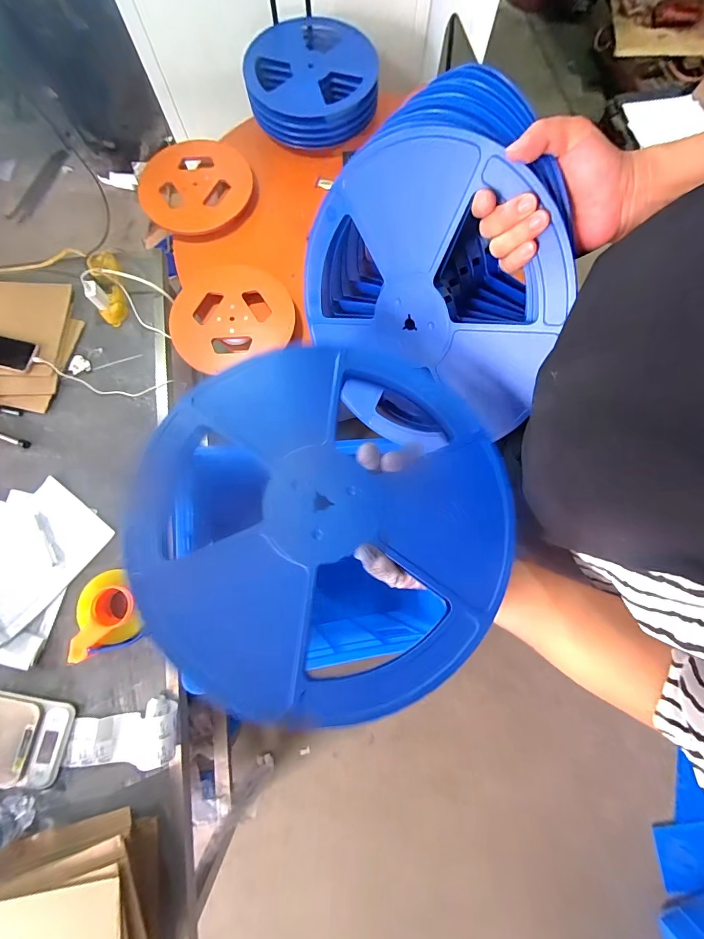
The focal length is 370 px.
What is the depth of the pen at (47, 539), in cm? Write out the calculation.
Edges: (39, 512), (58, 564)
Actual size across the line of sight ~ 11.7 cm
Size in pixels = sqrt((58 - 39)**2 + (564 - 512)**2) = 55 px
Depth = focal length * actual size / size in pixels = 370 * 11.7 / 55 = 78.7 cm
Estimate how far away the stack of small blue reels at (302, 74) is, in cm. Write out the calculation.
Edges: (242, 75), (379, 75)
Actual size across the line of sight ~ 34.2 cm
Size in pixels = 379 - 242 = 137 px
Depth = focal length * actual size / size in pixels = 370 * 34.2 / 137 = 92.4 cm
